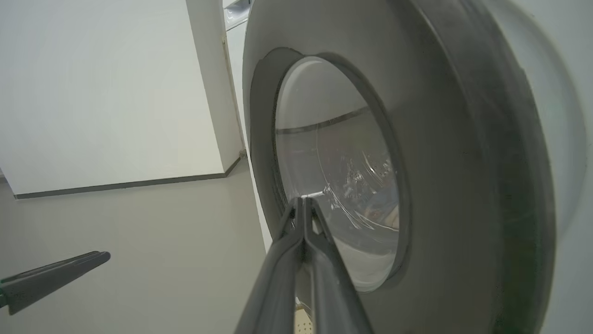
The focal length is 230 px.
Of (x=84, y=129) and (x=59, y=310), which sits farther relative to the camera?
(x=84, y=129)

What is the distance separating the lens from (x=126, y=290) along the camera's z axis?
72.5 cm

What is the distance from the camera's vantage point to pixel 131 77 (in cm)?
141.9

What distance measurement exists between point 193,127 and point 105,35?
0.739m

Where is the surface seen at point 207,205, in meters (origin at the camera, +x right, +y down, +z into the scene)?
(-0.470, 0.207, 1.225)

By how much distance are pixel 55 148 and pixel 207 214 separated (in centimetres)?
135.3

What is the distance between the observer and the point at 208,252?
0.860m

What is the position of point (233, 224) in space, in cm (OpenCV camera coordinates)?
(-27.8, 25.8, 102.3)

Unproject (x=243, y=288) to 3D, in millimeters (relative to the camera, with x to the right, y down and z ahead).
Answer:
(-155, 368, 686)

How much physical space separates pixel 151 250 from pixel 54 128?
1376 mm

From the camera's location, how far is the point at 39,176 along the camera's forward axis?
5.018 ft

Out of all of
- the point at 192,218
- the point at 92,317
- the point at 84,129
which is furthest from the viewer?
the point at 84,129

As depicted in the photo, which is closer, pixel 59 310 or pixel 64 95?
pixel 59 310

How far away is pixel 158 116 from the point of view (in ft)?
4.904

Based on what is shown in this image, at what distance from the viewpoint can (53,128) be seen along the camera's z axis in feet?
4.935

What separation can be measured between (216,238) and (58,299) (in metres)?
0.532

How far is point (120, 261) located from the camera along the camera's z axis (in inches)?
33.82

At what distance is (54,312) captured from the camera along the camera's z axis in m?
0.659

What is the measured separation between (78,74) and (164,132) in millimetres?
634

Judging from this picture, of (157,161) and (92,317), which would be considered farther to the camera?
(157,161)

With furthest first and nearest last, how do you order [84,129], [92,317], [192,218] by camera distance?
[84,129] → [192,218] → [92,317]

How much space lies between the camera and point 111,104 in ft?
4.778

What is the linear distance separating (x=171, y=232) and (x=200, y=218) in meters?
0.136
